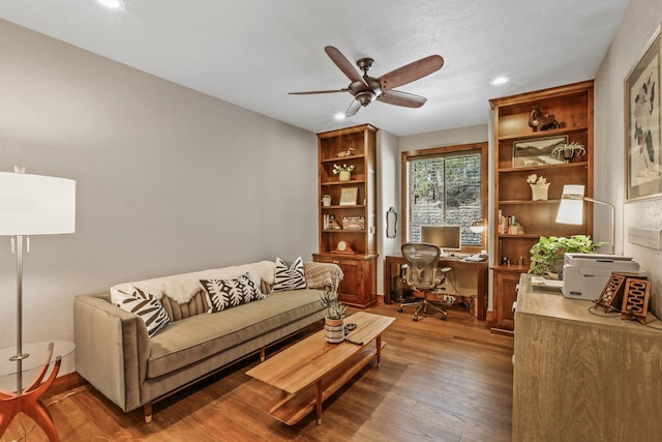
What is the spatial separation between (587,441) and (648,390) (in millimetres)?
343

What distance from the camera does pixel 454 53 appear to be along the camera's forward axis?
99.3 inches

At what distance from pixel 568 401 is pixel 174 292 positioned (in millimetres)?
2782

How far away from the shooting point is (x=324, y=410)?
7.00ft

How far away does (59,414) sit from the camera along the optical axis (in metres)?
2.07

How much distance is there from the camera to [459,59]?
2.62 meters

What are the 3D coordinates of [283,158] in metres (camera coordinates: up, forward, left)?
(0.86, 4.33, 0.65)

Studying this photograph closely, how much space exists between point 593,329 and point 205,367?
2376 mm

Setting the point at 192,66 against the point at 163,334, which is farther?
the point at 192,66

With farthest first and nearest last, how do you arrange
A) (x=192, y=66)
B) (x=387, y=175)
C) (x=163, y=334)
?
(x=387, y=175) > (x=192, y=66) > (x=163, y=334)

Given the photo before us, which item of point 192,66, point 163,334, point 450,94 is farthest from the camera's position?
point 450,94

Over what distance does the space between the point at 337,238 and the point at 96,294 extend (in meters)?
3.31

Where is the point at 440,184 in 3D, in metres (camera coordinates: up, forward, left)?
(0.56, 4.89, -1.70)

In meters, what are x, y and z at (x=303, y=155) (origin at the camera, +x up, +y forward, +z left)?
(0.97, 4.69, 0.41)

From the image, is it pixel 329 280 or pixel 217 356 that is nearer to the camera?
pixel 217 356

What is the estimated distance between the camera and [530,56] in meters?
2.58

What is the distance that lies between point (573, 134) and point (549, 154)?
0.29 meters

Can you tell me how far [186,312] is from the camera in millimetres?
2760

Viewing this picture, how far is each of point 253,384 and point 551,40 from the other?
3468 millimetres

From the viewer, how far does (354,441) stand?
1830 millimetres

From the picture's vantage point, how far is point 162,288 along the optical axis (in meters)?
2.69

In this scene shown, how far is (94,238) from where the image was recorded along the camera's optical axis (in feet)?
8.25
